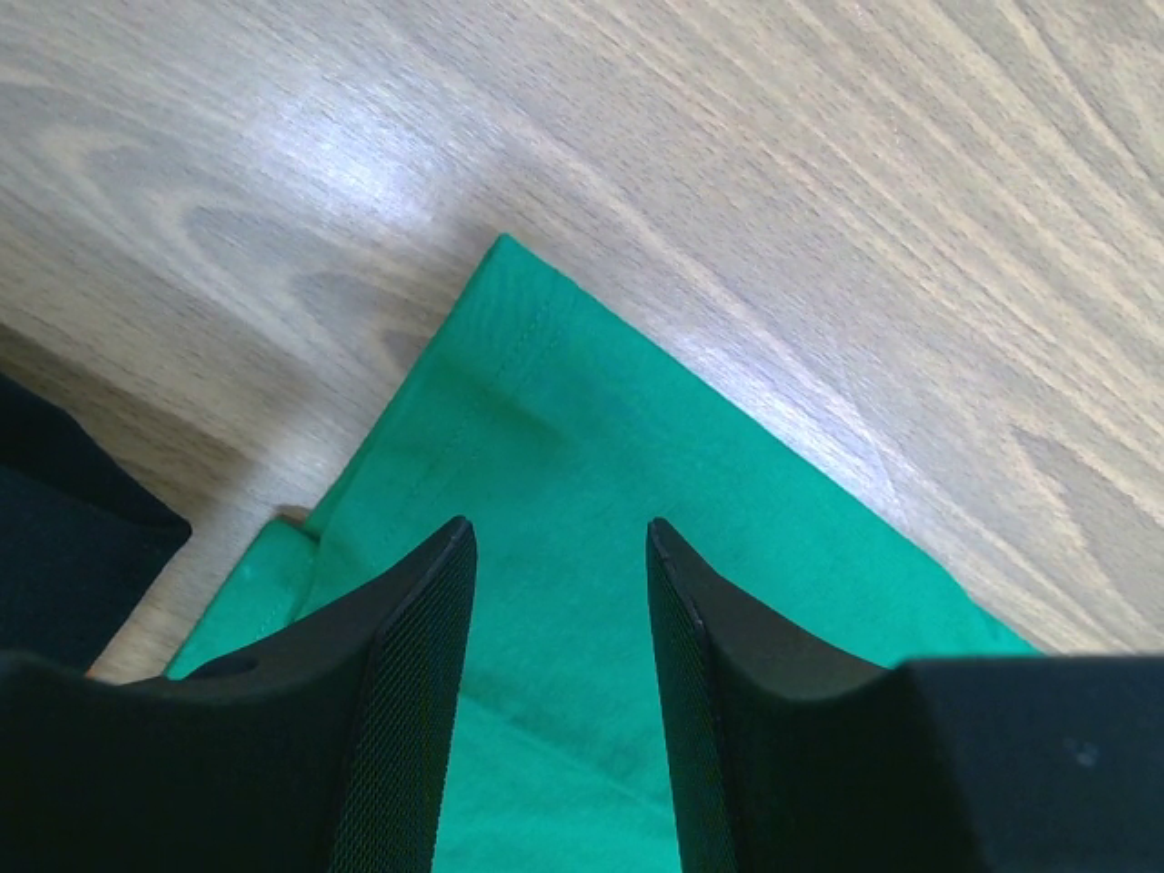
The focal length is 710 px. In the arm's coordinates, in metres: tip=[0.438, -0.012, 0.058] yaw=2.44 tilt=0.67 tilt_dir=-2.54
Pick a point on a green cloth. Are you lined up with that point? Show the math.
Green cloth: at (539, 422)
Going straight down, the gripper lands at: (531, 484)
Offset right in the picture ≈ 0.001 m
Offset up in the picture ≈ 0.017 m
Picture right, in the arm's axes = (cos(yaw), sin(yaw)) = (cos(2.44), sin(2.44)) = (-0.764, 0.645)
Picture up, in the arm's axes = (-sin(yaw), cos(yaw)) = (-0.645, -0.764)
Move = offset right · picture right + offset up · picture up = 0.001 · (-0.764, 0.645) + 0.017 · (-0.645, -0.764) = (-0.012, -0.012) m
Goal = tip + move = (0.438, -0.012) + (-0.012, -0.012) = (0.426, -0.024) m
Distance to move = √((-0.012)² + (-0.012)²) = 0.017 m
Lined up (within 0.02 m)? 0.017 < 0.02, so yes
